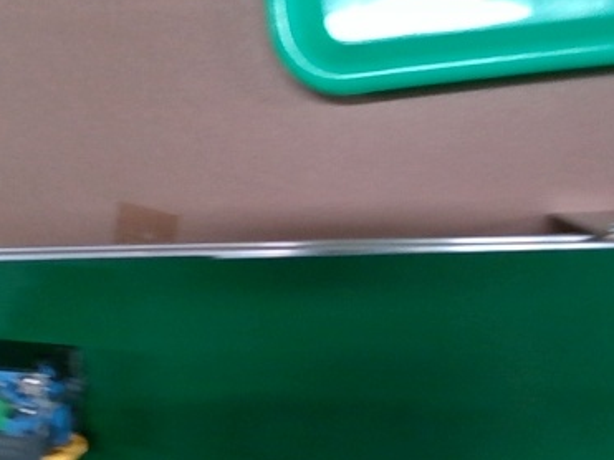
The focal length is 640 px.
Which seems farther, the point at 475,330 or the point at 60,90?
the point at 60,90

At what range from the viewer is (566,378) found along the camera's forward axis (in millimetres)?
224

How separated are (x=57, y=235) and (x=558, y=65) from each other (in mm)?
237

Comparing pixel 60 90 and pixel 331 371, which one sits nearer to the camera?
pixel 331 371

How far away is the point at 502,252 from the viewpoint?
220 millimetres

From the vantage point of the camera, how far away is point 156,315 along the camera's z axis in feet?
0.780

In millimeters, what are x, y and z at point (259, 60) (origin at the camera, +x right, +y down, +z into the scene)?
(-20, -74, 290)

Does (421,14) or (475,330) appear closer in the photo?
(475,330)

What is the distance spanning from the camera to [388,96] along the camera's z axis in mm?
285

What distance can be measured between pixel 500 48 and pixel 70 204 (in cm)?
20.5

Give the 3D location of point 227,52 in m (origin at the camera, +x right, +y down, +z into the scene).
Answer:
(-0.034, -0.078, 0.291)

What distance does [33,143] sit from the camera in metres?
0.309

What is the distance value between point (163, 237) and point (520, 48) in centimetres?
17.9

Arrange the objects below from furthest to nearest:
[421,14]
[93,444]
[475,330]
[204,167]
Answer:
[204,167], [421,14], [93,444], [475,330]

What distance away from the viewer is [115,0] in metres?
0.294

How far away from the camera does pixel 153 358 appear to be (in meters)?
0.240

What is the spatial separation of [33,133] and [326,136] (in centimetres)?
13.4

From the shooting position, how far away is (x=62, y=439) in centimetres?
23.9

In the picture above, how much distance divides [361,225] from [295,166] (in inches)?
1.59

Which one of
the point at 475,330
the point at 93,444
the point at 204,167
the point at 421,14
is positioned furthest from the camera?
the point at 204,167

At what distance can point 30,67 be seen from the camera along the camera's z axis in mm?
304

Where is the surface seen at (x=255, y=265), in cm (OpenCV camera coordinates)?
(-1.8, 1.3, 23.1)

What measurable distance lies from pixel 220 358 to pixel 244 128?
0.109 m
